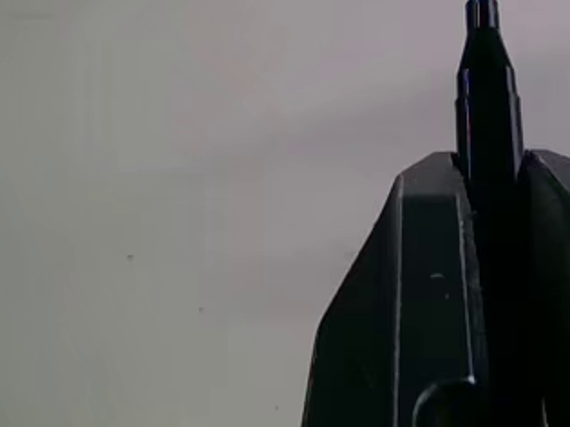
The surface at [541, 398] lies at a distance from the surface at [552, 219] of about 19 millimetres.
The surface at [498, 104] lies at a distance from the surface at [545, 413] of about 39 millimetres.
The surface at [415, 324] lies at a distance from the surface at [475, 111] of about 40 millimetres.
